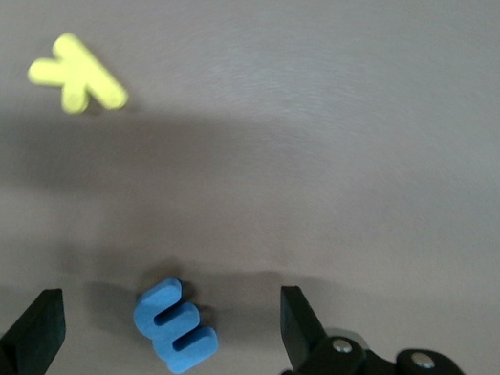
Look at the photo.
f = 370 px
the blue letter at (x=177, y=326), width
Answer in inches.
roughly 1.0 inches
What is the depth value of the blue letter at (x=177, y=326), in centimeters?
roughly 15.2 centimeters
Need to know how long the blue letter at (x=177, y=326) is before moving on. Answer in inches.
roughly 1.5 inches
